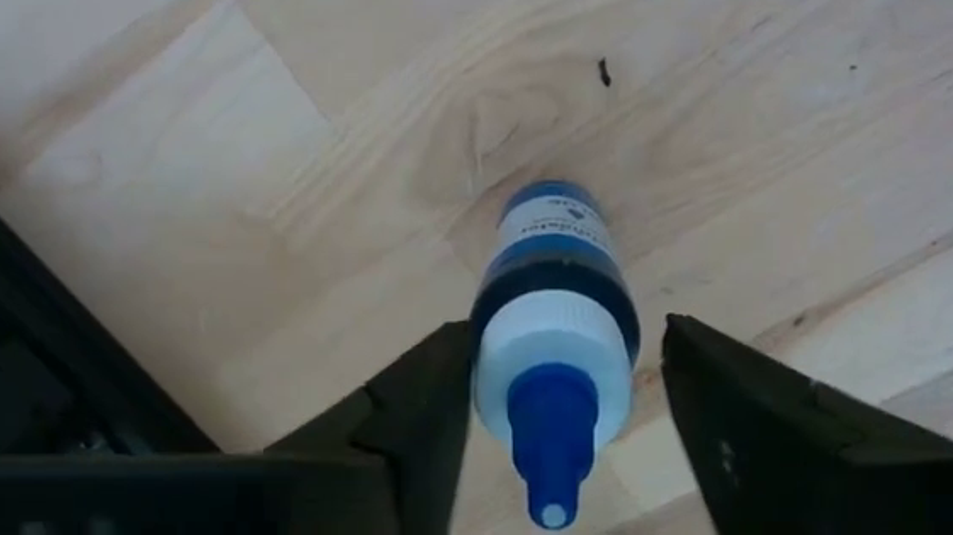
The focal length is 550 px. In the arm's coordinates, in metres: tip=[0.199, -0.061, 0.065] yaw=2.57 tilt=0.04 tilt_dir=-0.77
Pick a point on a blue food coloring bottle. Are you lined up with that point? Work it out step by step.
Blue food coloring bottle: pixel (552, 323)
Spot straight below the gripper: (563, 330)
Offset right in the picture ~ -0.002 m
Offset up in the picture ~ 0.009 m
Picture right, in the arm's axes = (cos(yaw), sin(yaw)) = (cos(2.57), sin(2.57)) = (-0.841, 0.541)
Picture up, in the arm's axes = (-sin(yaw), cos(yaw)) = (-0.541, -0.841)
Move = offset right * picture right + offset up * picture up = -0.002 * (-0.841, 0.541) + 0.009 * (-0.541, -0.841) = (-0.003, -0.009) m
Target = tip + move = (0.199, -0.061) + (-0.003, -0.009) = (0.196, -0.070) m
Length of the move = sqrt((-0.003)**2 + (-0.009)**2) = 0.009 m
Lined up (within 0.02 m)? 0.009 < 0.02, so yes
